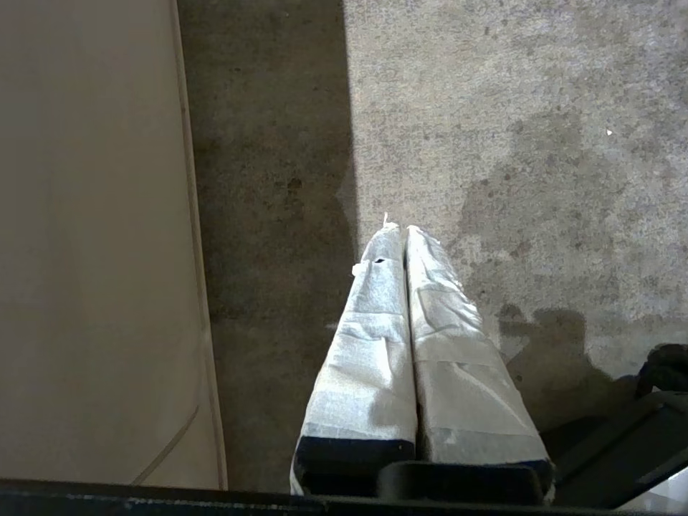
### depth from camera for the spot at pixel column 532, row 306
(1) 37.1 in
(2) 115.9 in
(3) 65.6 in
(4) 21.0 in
(4) 21.0 in

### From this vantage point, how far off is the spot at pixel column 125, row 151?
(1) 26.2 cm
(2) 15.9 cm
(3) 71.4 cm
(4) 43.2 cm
(1) 26.2 cm

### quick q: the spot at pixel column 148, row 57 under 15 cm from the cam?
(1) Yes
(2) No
(2) No

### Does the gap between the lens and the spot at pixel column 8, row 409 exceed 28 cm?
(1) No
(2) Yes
(1) No

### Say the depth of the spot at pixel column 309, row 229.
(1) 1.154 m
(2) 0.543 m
(2) 0.543 m

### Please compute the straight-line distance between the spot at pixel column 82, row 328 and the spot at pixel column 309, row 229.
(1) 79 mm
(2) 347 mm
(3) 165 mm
(2) 347 mm

